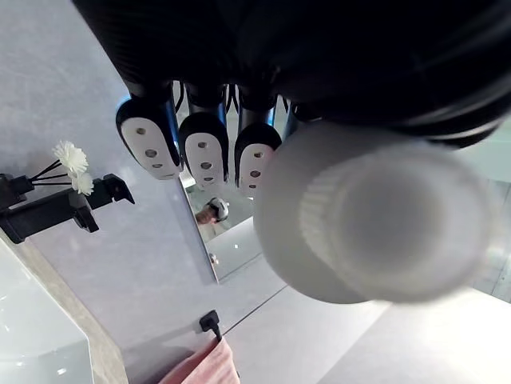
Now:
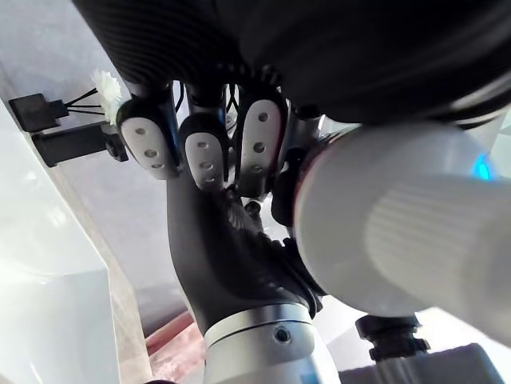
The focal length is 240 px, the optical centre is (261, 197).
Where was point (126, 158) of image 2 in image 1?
[96, 229]
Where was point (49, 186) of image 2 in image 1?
[18, 266]
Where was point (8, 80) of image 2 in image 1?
out of view
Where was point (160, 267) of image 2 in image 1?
[147, 322]
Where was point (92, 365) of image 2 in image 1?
out of view
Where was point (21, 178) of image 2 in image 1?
out of view
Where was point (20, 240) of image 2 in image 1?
out of view
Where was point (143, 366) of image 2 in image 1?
out of view
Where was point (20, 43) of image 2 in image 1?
out of view
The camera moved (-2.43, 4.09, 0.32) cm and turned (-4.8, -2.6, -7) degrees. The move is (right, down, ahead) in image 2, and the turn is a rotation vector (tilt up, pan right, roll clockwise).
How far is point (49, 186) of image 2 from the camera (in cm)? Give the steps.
Match in image 1: (18, 266)
Lens distortion: small
Corrected for the turn = (18, 266) rotated by (4.8, 2.6, 7) degrees = (37, 215)
Shift in y = 215 - 186 = 29 px
Pixels from centre = 215 - 197 = 18 px
Depth = (focal length · move down - pixels from centre · move ahead) / shift = (240 · 4.09 - 18 · 0.32) / 29 = (981.6 - 5.76) / 29 = 975.84 / 29 = 33.6 cm
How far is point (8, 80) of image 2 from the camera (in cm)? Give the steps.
Match in image 1: out of view, so can't triangulate
Depth ≈ 34.8 cm
